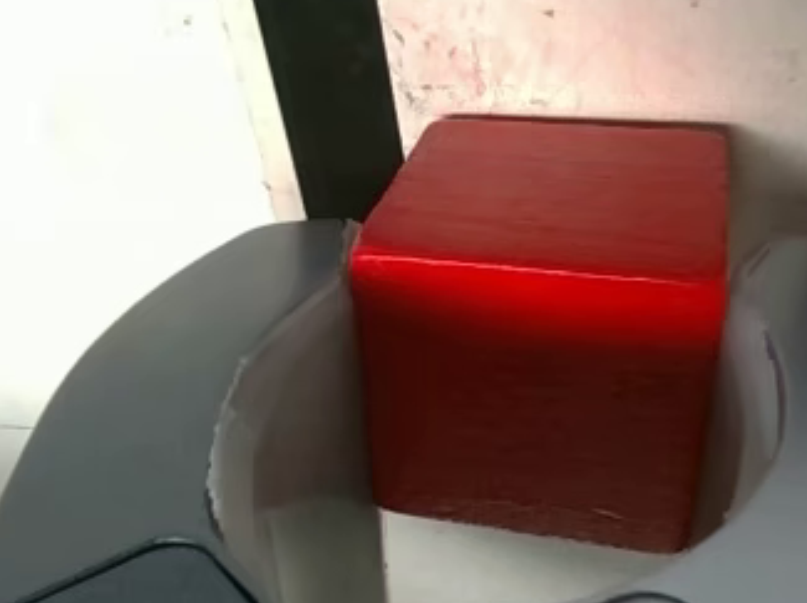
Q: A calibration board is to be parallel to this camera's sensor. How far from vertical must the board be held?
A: 51°
